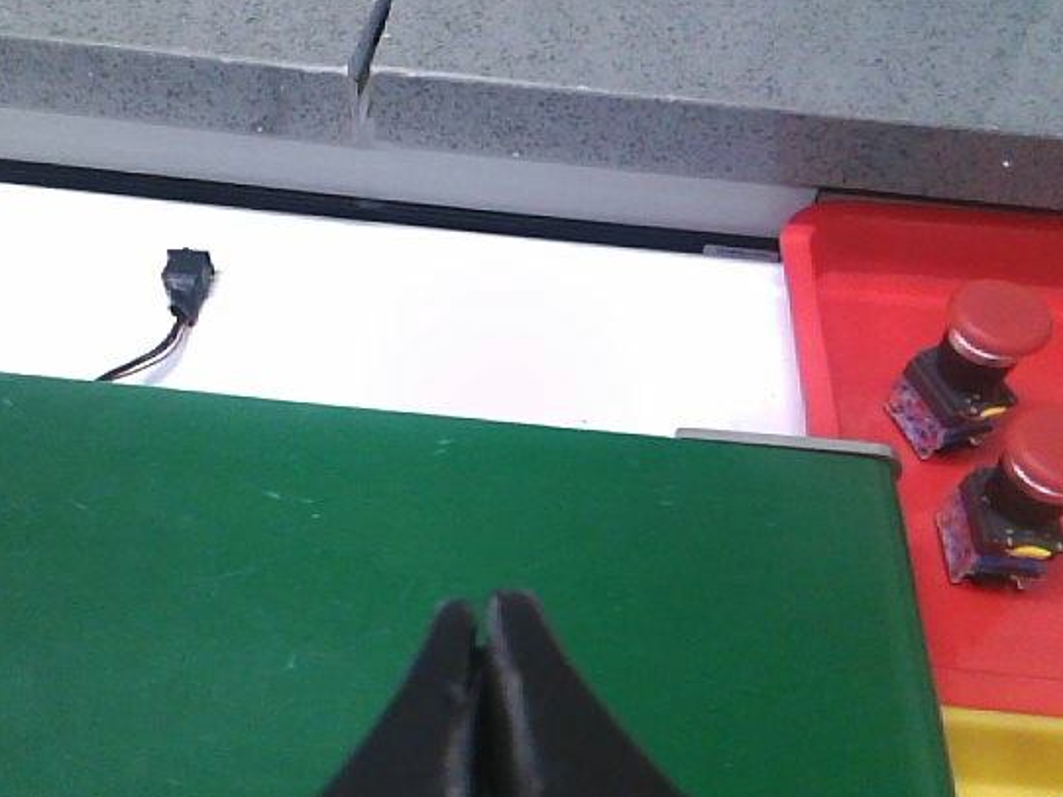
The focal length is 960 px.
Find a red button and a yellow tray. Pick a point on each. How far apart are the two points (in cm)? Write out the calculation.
Red button: pixel (1003, 318), depth ≈ 37.7 cm
Yellow tray: pixel (1020, 764), depth ≈ 33.7 cm
Difference in the image plane ≈ 15.8 cm
Depth difference = 37.7 − 33.7 = 4.0 cm
Total distance = √(difference in the image plane² + depth difference²) = √(15.8² + 4.0²) = 16.3 cm
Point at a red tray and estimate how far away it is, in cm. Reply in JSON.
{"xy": [877, 269], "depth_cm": 48.9}
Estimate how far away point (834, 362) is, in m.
0.459
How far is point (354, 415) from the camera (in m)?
0.348
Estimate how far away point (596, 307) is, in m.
0.480
